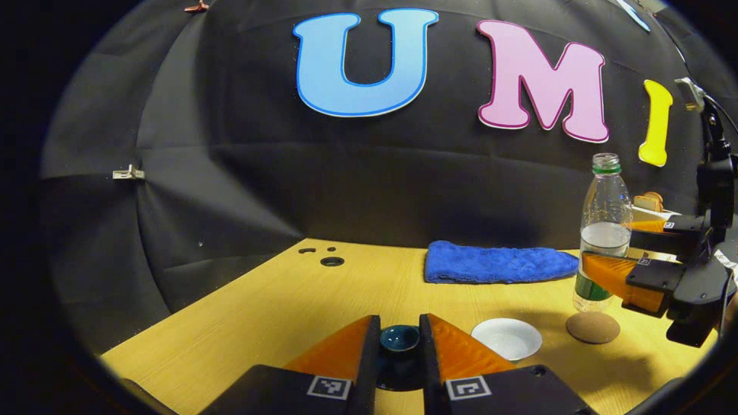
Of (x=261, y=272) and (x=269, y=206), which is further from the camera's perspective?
(x=269, y=206)

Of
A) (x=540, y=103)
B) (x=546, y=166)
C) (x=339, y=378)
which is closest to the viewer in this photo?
(x=339, y=378)

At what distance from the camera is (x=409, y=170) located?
19.91 inches

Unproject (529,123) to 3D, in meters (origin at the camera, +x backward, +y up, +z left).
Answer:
(-0.400, 0.203, -0.334)

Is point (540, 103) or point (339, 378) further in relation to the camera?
point (540, 103)

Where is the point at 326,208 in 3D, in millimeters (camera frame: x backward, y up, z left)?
(-605, -2, 107)

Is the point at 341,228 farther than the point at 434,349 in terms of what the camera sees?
Yes

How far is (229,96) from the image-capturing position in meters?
0.489

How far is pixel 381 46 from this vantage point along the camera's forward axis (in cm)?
40.0

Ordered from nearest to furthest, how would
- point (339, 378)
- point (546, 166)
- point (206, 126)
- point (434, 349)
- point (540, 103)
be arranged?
point (339, 378)
point (434, 349)
point (540, 103)
point (546, 166)
point (206, 126)

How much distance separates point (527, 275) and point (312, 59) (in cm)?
68.1

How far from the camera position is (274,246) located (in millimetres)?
662

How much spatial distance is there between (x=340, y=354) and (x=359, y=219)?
1.685 feet

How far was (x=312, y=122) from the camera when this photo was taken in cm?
49.0

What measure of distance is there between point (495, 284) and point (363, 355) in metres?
0.402

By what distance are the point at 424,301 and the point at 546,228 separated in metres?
0.382

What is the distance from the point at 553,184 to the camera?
434 millimetres

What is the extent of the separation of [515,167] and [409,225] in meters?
0.293

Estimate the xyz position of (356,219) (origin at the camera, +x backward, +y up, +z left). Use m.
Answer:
(-0.608, -0.035, 0.032)

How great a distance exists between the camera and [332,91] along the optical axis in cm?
44.6

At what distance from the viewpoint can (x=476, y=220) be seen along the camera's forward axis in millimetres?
519

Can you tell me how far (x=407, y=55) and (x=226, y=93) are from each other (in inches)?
18.28

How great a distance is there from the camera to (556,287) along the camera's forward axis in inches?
13.35
